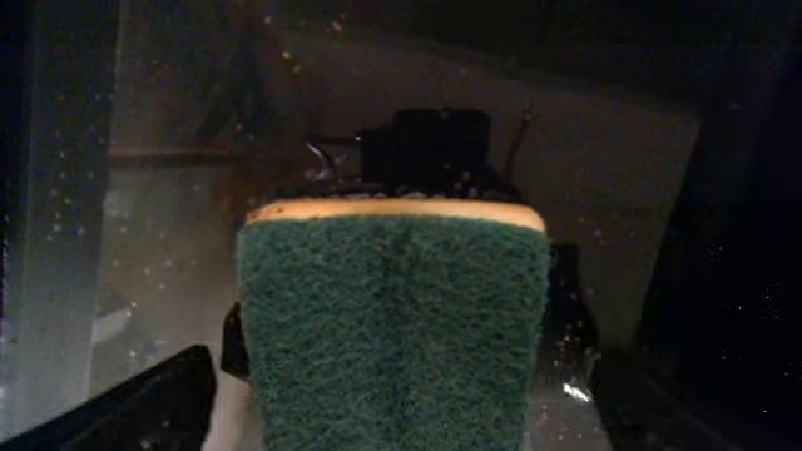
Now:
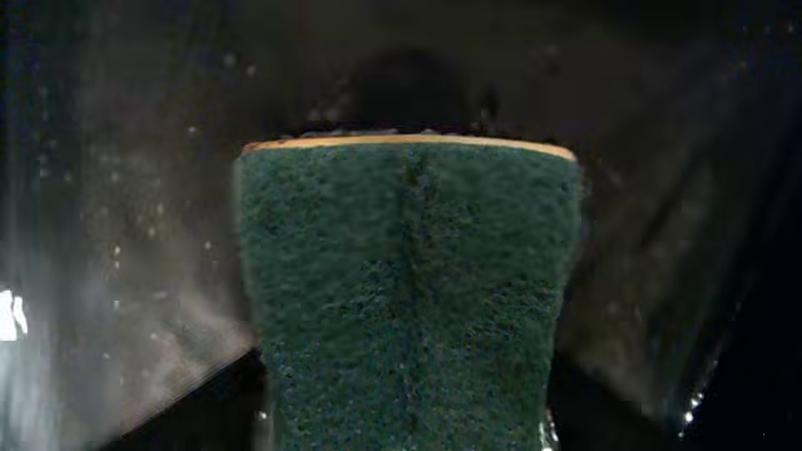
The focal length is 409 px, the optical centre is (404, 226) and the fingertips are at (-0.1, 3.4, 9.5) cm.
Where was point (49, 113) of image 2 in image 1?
[66, 173]
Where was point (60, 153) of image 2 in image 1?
[74, 210]
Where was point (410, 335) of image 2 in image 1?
[396, 389]
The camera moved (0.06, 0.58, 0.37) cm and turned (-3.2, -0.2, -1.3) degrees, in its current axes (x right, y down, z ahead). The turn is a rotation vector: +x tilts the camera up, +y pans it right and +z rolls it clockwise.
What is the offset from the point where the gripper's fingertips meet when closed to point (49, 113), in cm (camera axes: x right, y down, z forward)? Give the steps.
Same point in image 1: (66, 173)
Lens distortion: small
Corrected for the turn = (66, 173) rotated by (3.2, 0.2, 1.3) degrees = (67, 142)
Parallax in y = 142 − 113 = 29 px
Pixels from centre = 142 − 226 = -84 px
Depth = (focal length × move down − pixels from centre × move ahead) ÷ parallax = (409 × 0.58 − (-84) × 0.37) ÷ 29 = (237.22 − (-31.08)) ÷ 29 = 268.3 ÷ 29 = 9.3 cm
Right of the camera = (x − centre x) × depth ÷ focal length = (49 − 404) × 9.3 ÷ 409 = -8.1 cm
Down from the camera = (y − centre y) × depth ÷ focal length = (113 − 226) × 9.3 ÷ 409 = -2.6 cm
Offset = (right, down, depth) − fingertips = (-8.1, -2.6, 9.3) − (-0.1, 3.4, 9.5) = (-8.0, -6.0, -0.2) cm
Would closing now pinch that exact spot? no
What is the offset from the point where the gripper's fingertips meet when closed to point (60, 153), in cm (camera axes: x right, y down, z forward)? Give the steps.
Same point in image 1: (74, 210)
Lens distortion: small
Corrected for the turn = (74, 210) rotated by (3.2, 0.2, 1.3) degrees = (76, 180)
Parallax in y = 180 − 153 = 27 px
Pixels from centre = 180 − 226 = -46 px
Depth = (focal length × move down − pixels from centre × move ahead) ÷ parallax = (409 × 0.58 − (-46) × 0.37) ÷ 27 = (237.22 − (-17.02)) ÷ 27 = 254.24 ÷ 27 = 9.4 cm
Right of the camera = (x − centre x) × depth ÷ focal length = (60 − 404) × 9.4 ÷ 409 = -7.9 cm
Down from the camera = (y − centre y) × depth ÷ focal length = (153 − 226) × 9.4 ÷ 409 = -1.7 cm
Offset = (right, down, depth) − fingertips = (-7.9, -1.7, 9.4) − (-0.1, 3.4, 9.5) = (-7.8, -5.1, -0.1) cm
Would closing now pinch that exact spot? no
